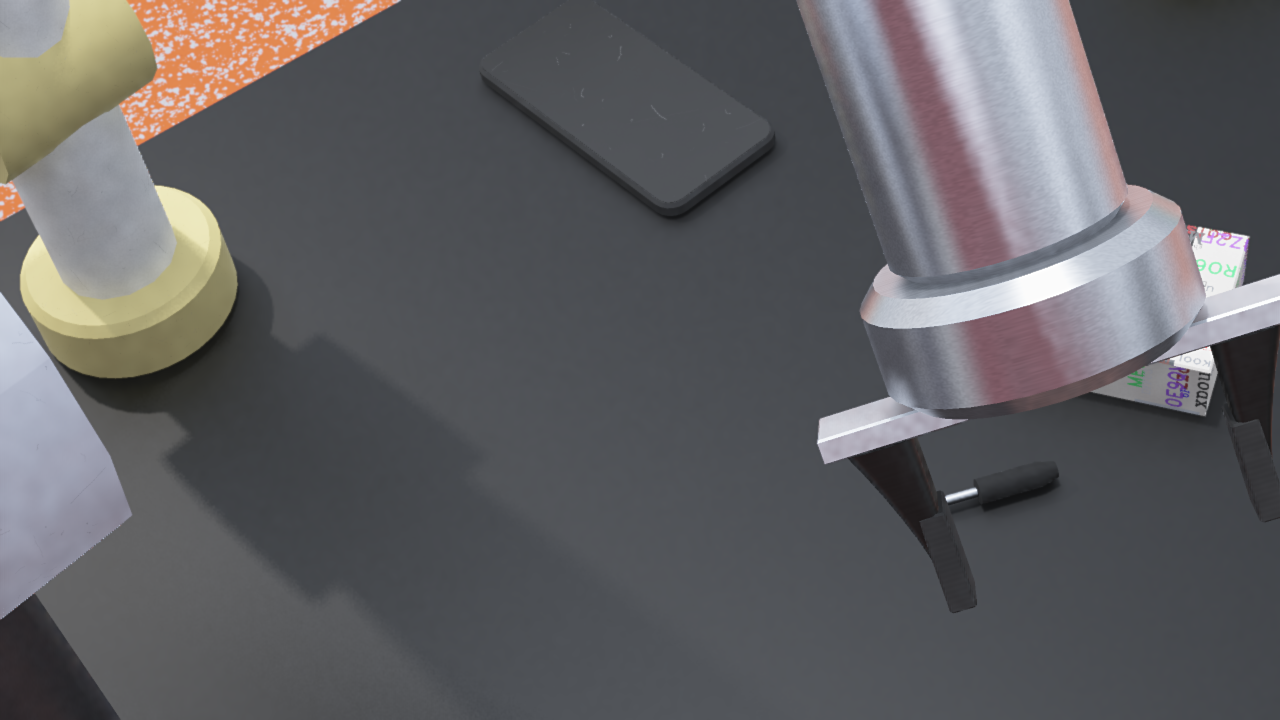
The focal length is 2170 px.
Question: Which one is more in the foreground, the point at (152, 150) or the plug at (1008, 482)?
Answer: The plug at (1008, 482)

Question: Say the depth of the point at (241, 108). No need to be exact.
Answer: ~105 cm

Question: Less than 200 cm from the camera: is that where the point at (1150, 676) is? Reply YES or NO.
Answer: YES

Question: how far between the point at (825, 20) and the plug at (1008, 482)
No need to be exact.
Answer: ~44 cm

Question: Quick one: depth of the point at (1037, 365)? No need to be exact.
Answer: ~43 cm

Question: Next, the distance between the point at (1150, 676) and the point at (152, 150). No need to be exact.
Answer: ~53 cm

